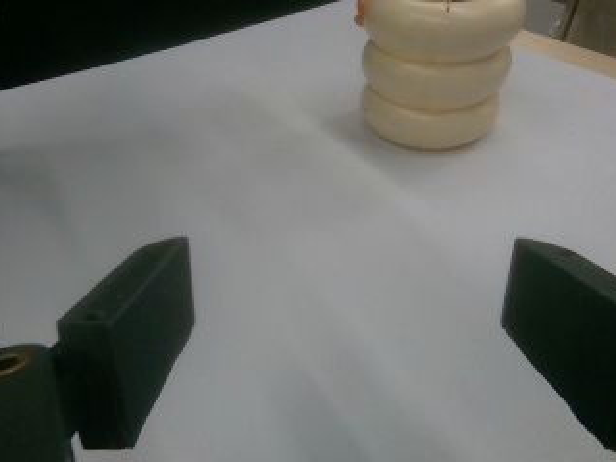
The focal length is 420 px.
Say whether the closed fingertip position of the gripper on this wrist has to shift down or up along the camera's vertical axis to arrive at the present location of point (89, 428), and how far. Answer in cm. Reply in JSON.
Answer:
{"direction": "down", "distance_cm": 2.6}

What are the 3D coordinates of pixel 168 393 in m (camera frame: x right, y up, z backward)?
(-0.062, -0.073, -0.187)

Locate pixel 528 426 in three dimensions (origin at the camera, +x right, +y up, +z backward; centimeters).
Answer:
(8.9, -7.9, -16.8)

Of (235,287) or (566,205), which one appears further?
(566,205)

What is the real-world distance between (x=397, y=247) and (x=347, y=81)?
0.697 ft

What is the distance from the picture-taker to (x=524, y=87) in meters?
0.366

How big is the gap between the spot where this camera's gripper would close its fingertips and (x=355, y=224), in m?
0.146

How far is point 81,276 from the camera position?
23.9 centimetres

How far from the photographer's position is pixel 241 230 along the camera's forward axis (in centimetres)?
25.8

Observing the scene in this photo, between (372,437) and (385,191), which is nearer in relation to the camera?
(372,437)

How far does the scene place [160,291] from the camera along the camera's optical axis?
0.267ft

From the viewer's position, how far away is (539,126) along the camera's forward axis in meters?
0.322

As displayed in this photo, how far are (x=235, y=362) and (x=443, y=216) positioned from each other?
15.0 cm

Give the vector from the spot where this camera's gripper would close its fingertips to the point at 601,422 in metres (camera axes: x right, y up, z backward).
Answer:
(0.043, -0.027, 0.039)

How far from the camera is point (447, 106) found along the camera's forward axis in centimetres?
27.6

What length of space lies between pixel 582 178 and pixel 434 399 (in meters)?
0.194

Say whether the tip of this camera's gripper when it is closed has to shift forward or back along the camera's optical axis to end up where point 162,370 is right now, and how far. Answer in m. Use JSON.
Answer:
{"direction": "back", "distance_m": 0.031}

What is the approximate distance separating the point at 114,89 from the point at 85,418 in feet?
1.327

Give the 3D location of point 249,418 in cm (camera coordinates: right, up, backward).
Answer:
(-2.5, -8.0, -17.7)

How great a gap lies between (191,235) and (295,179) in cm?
8.1

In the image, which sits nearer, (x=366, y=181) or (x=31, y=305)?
(x=31, y=305)

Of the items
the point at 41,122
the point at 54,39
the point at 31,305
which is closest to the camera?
the point at 31,305

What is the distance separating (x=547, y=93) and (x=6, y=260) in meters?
0.424

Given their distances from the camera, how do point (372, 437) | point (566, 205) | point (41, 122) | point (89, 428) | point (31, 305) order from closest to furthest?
1. point (89, 428)
2. point (372, 437)
3. point (31, 305)
4. point (566, 205)
5. point (41, 122)

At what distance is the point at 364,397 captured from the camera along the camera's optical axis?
181mm

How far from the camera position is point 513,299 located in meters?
0.098

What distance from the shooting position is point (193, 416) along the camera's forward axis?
0.179m
